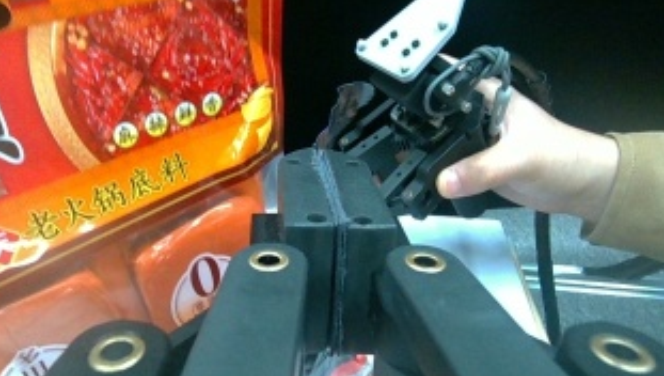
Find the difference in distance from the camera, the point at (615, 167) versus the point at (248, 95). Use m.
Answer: 0.122
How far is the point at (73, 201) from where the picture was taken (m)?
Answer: 0.146
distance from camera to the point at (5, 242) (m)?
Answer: 0.134
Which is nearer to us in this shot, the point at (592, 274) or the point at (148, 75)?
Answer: point at (148, 75)
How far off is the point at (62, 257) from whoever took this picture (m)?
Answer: 0.146
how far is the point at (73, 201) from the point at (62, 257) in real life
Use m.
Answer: 0.019
